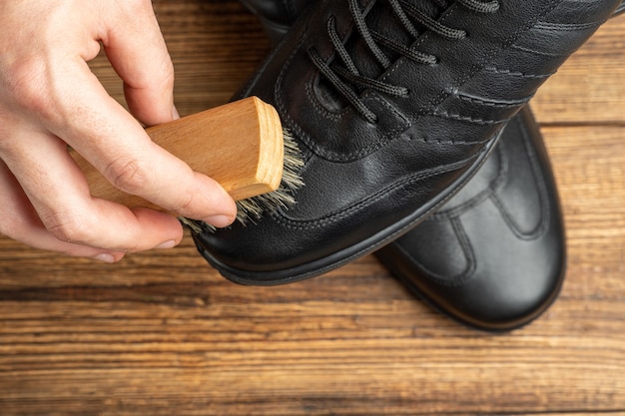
Q: More than 230 millimetres between the camera and the spot at pixel column 458, row 159?
A: yes
Q: Find the depth of the shoe brush at column 224, row 159.
A: approximately 437 millimetres
Q: Looking at this photo, is the spot at pixel column 471, row 105 or the spot at pixel column 217, row 334 farther from where the picture was taken?
A: the spot at pixel column 217, row 334
Q: What's the camera's distance to the spot at pixel column 412, row 357?
A: approximately 590 millimetres
Q: Measure how far the spot at pixel column 217, row 334 and the shoe brush at column 224, row 159 are from each other.
A: approximately 192 millimetres
Q: So how far is the spot at pixel column 458, row 159 from the spot at pixel column 412, row 357?
A: approximately 148 millimetres
